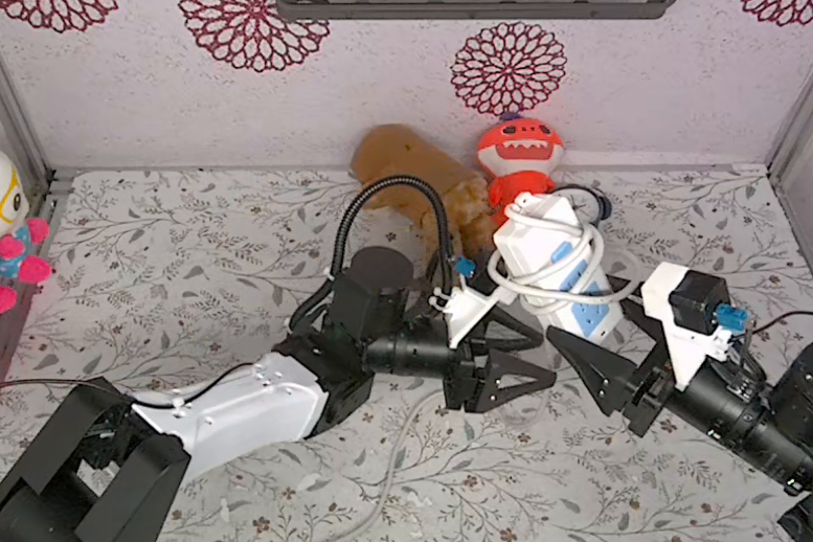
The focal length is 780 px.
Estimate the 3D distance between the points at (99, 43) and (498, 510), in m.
0.818
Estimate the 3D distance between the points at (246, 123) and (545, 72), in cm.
46.3
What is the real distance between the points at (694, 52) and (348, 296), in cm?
74.1
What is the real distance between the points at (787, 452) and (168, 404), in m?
0.423
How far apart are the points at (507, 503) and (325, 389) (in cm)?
36.8
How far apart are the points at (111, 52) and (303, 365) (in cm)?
66.5
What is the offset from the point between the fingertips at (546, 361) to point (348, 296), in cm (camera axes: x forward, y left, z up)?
-9.6, 19.1, 7.0
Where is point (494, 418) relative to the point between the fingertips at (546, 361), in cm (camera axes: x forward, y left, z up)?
20.5, 2.0, -10.1
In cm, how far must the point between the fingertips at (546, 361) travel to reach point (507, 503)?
23.1
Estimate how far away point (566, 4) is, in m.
0.963
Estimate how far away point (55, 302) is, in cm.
108.6
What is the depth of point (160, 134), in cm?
121.5
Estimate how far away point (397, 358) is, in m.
0.725
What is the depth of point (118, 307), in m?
1.080
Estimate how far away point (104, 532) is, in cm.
46.7
